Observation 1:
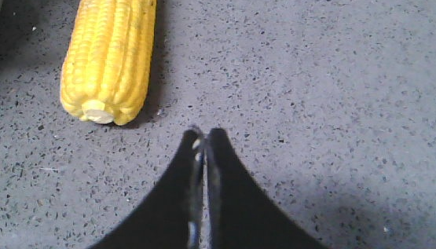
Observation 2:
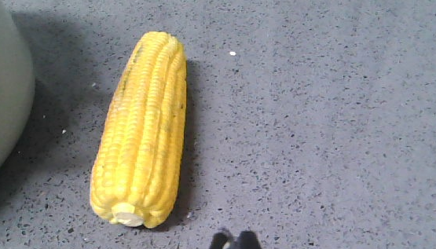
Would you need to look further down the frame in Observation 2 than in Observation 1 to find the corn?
yes
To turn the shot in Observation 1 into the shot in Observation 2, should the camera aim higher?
yes
